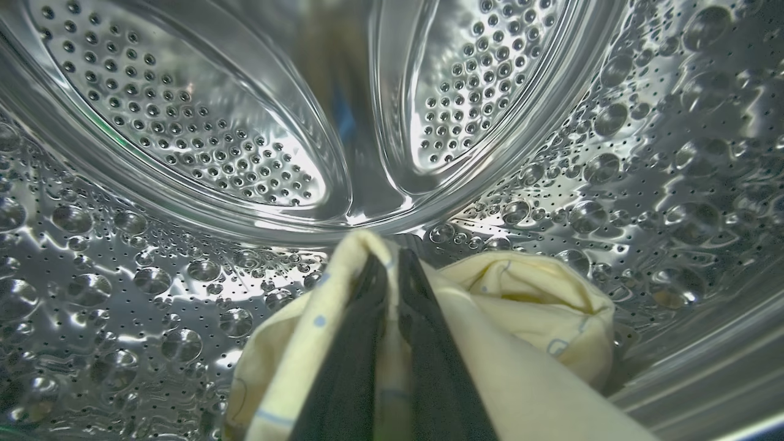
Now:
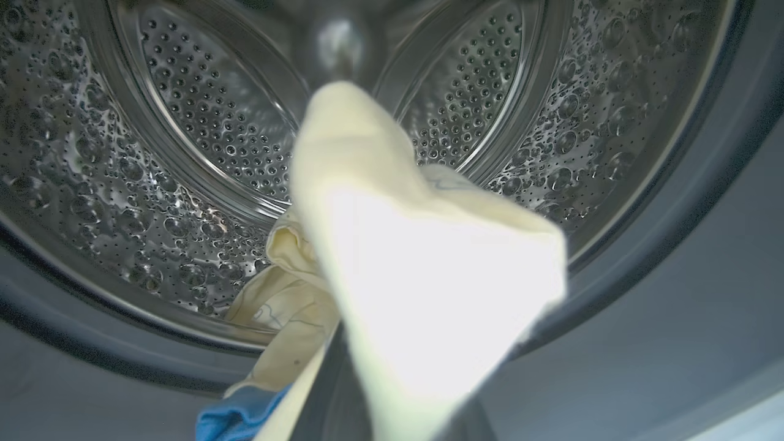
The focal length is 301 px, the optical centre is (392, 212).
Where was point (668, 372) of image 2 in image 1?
out of view
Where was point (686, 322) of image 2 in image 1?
out of view
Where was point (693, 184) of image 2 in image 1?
out of view
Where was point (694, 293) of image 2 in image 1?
out of view
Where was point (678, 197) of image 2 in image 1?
out of view
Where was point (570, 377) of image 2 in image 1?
out of view
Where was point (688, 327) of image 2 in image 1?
out of view
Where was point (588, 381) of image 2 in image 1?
out of view
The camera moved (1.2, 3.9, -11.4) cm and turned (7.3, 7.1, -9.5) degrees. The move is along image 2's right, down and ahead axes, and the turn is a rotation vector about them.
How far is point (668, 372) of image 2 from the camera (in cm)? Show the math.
Same point in image 1: out of view, so can't triangulate
Depth ≈ 11.3 cm
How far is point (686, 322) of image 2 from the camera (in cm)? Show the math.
Same point in image 1: out of view, so can't triangulate
Depth ≈ 11.4 cm
